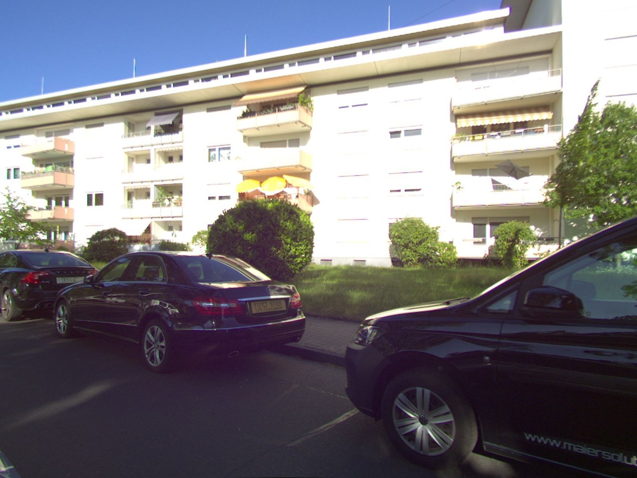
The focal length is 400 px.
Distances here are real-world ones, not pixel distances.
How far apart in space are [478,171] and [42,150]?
109 ft

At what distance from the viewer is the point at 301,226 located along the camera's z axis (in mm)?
12563

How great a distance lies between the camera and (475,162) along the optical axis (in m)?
23.9

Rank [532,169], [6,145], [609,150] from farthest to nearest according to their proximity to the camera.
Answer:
[6,145] > [532,169] > [609,150]

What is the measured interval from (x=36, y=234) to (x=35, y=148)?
26.6ft

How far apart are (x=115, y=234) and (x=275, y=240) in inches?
704

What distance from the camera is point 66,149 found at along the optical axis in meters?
31.6

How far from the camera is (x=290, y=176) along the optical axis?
89.0 feet

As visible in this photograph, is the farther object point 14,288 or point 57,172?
point 57,172

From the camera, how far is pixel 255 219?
39.5ft

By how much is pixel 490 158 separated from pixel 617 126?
5.90 metres

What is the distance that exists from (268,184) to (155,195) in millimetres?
10891

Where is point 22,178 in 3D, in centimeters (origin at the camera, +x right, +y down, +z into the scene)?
(-2556, -508, 3242)

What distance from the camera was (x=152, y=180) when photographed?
97.9 feet

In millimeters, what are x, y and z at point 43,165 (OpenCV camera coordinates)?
(-24722, -6385, 33805)

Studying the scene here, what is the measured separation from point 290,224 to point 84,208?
27.3 m

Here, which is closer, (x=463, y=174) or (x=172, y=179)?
(x=463, y=174)

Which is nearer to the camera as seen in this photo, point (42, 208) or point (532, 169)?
point (532, 169)

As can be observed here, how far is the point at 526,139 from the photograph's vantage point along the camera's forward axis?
2147cm

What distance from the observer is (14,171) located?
34.7 meters

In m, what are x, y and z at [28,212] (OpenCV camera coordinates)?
(-22.01, -1.93, 28.49)

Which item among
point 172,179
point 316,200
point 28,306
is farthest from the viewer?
point 172,179

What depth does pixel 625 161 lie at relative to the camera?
16213 millimetres
